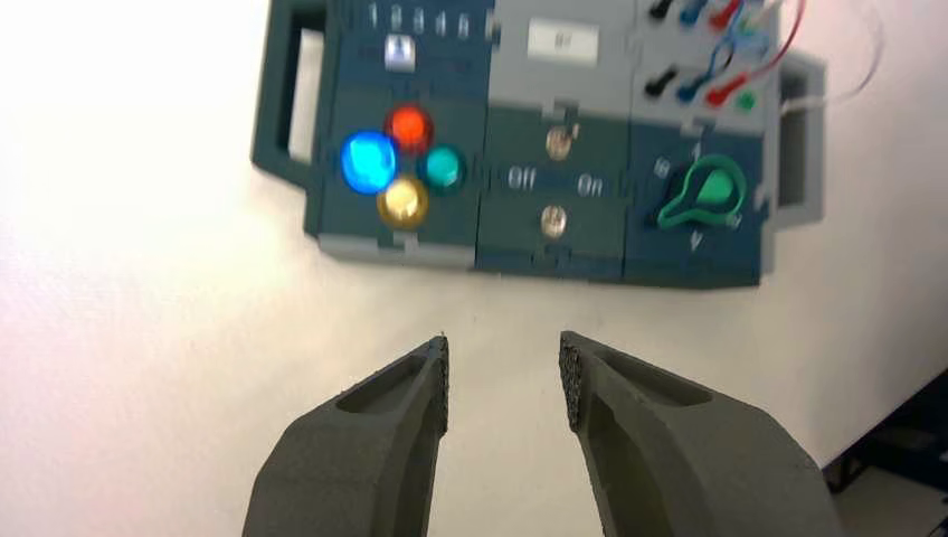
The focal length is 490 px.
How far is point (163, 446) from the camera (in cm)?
36.6
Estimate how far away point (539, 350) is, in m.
0.402
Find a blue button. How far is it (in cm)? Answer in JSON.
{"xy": [368, 162], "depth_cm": 30.3}
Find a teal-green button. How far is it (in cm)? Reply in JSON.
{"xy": [443, 167], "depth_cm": 30.7}
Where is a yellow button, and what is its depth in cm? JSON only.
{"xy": [401, 203], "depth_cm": 30.3}
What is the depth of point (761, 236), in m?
0.336
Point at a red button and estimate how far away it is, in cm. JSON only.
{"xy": [408, 128], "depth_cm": 30.6}
